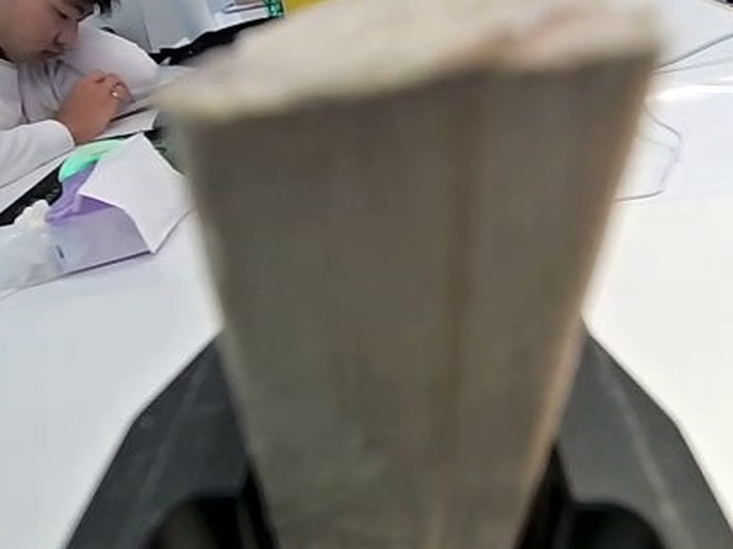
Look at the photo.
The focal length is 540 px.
1. Which is at a greater distance from the camera, the surface at x=50, y=261 or the surface at x=102, y=88?
the surface at x=102, y=88
2. please estimate depth for the surface at x=732, y=236
Measure in meters.
About 0.362 meters from the camera.
3. How far off is the surface at x=418, y=109 from whoever took this picture? Measure in meters.
Roughly 0.045 meters from the viewpoint.
4. From this vantage point, how far off is the purple tissue box seen at x=113, y=216? Measure in meters.
0.520 meters or so.
5. What's the depth to the surface at x=612, y=385? Measure in meters.
About 0.066 meters.
6. which is deeper the surface at x=658, y=189 or the surface at x=685, y=341
The more distant is the surface at x=658, y=189.
7. Distance between the purple tissue box seen at x=113, y=216 and the surface at x=612, y=385 please
Measure in meters.
I'd say 0.531 meters.
